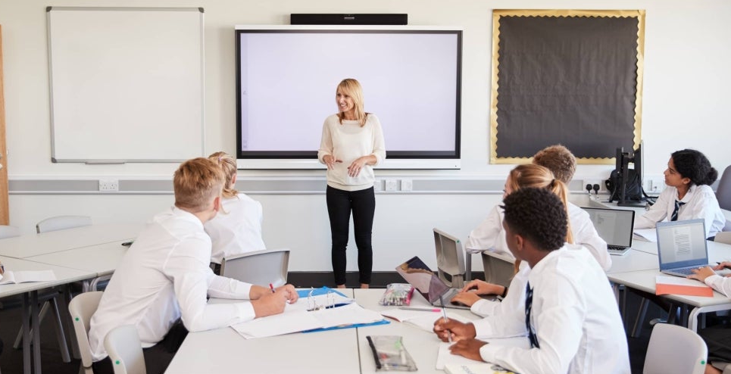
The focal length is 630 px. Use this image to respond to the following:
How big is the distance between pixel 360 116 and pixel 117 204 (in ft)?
7.45

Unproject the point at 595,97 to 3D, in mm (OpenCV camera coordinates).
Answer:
(1959, -767, 5472)

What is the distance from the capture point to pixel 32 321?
10.8ft

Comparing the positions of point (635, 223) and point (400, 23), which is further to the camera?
point (400, 23)

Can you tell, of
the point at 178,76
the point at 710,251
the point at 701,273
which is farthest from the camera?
the point at 178,76

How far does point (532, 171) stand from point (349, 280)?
2.99 meters

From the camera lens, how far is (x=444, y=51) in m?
5.32

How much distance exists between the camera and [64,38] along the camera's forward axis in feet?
16.9

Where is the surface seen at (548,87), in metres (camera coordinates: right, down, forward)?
(1.55, -0.85, 5.44)

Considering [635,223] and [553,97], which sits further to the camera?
[553,97]

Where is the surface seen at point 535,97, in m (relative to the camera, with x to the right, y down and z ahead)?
(1.45, -0.77, 5.45)

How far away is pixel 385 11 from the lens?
17.5 feet

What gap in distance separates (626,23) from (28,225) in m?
5.37

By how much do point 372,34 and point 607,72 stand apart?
2030 millimetres

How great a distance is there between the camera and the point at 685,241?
9.79 ft

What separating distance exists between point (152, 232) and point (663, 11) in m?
4.91

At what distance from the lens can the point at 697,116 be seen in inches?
220

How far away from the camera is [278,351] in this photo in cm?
186

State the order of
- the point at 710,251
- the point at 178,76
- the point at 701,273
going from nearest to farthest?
the point at 701,273, the point at 710,251, the point at 178,76

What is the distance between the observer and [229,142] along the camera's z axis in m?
5.35

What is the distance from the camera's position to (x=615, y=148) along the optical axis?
5.52 metres

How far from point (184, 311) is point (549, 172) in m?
1.50

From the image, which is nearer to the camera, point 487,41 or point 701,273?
point 701,273
